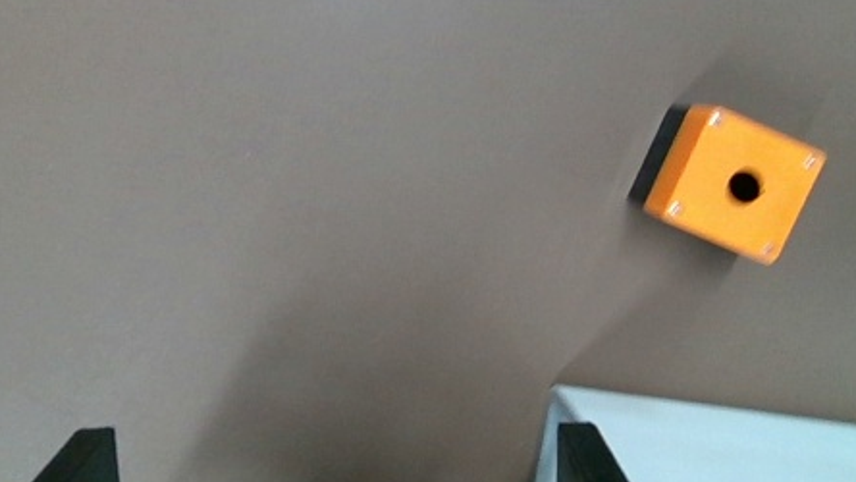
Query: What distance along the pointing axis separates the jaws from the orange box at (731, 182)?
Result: Around 29cm.
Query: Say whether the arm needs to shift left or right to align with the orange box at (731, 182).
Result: Right.
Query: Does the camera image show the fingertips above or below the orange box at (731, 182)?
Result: Below.
